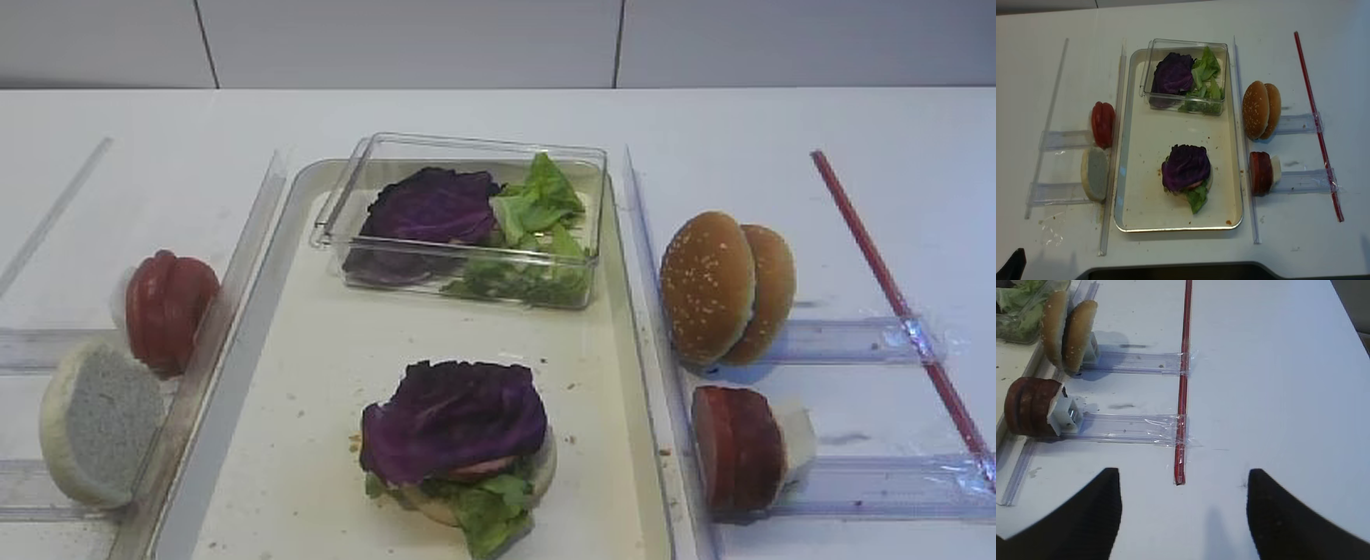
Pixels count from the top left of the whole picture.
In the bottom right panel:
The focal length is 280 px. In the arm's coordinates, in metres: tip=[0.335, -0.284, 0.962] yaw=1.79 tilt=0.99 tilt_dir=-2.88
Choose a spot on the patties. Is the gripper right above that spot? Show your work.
Patties: at (1031, 406)
Going straight down, the gripper lands at: (1192, 547)
Error right in the picture ≈ -0.136 m
Error up in the picture ≈ 0.103 m
Picture right, in the arm's axes = (cos(yaw), sin(yaw)) = (cos(1.79), sin(1.79)) = (-0.217, 0.976)
Picture up, in the arm's axes = (-sin(yaw), cos(yaw)) = (-0.976, -0.217)
Move = error right × picture right + error up × picture up = -0.136 × (-0.217, 0.976) + 0.103 × (-0.976, -0.217) = (-0.071, -0.155) m
New position = tip + move = (0.335, -0.284) + (-0.071, -0.155) = (0.264, -0.439) m
Length of the move = √((-0.071)² + (-0.155)²) = 0.170 m
Lined up (within 0.02 m)? 0.170 ≥ 0.02, so no
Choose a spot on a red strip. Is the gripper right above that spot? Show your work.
Red strip: at (1184, 379)
Going straight down, the gripper lands at: (1192, 547)
Error right in the picture ≈ -0.008 m
Error up in the picture ≈ 0.180 m
Picture right, in the arm's axes = (cos(yaw), sin(yaw)) = (cos(1.79), sin(1.79)) = (-0.217, 0.976)
Picture up, in the arm's axes = (-sin(yaw), cos(yaw)) = (-0.976, -0.217)
Move = error right × picture right + error up × picture up = -0.008 × (-0.217, 0.976) + 0.180 × (-0.976, -0.217) = (-0.174, -0.047) m
New position = tip + move = (0.335, -0.284) + (-0.174, -0.047) = (0.161, -0.331) m
Length of the move = √((-0.174)² + (-0.047)²) = 0.180 m
Lined up (within 0.02 m)? 0.180 ≥ 0.02, so no
